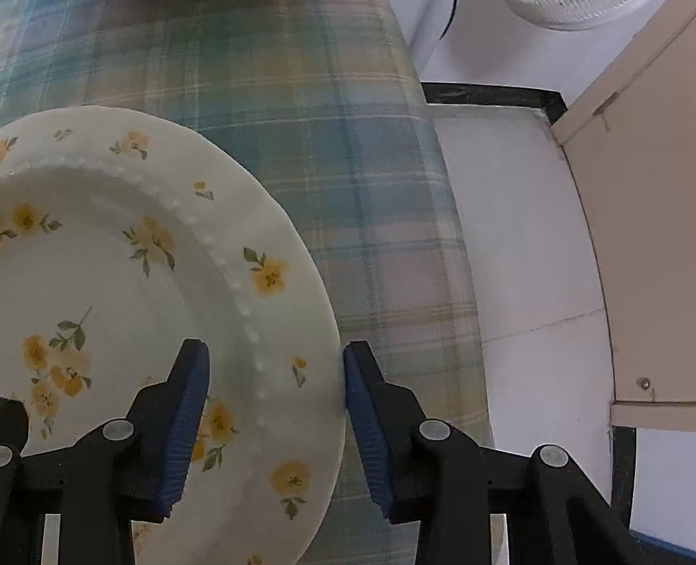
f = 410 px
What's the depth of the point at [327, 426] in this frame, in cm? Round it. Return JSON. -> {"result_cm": 11}
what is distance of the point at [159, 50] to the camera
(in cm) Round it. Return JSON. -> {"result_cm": 17}
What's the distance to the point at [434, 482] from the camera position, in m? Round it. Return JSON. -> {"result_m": 0.07}
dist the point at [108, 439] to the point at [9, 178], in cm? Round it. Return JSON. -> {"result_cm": 11}
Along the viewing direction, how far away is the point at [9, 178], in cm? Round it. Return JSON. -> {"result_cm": 11}
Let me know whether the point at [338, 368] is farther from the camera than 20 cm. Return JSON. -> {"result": false}
